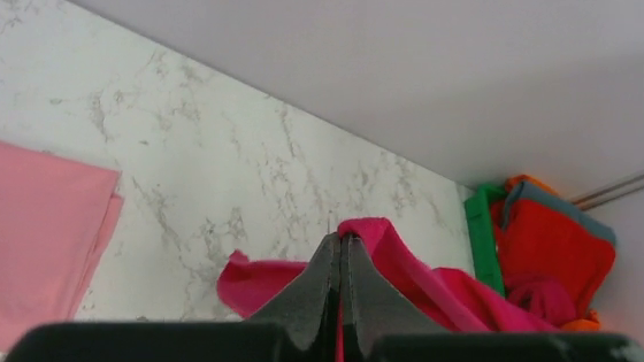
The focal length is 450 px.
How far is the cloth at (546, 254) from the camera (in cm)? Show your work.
Physical span ≈ 22.7 cm
Endpoints: (498, 231), (601, 280)
Span in the image = √((601 − 498)² + (280 − 231)²) = 114 px
Distance from the camera = focal length × physical span ÷ span in the image = 450 × 22.7 ÷ 114 = 89.6 cm
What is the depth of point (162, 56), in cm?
66.1
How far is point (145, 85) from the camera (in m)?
0.63
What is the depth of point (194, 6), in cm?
61.0
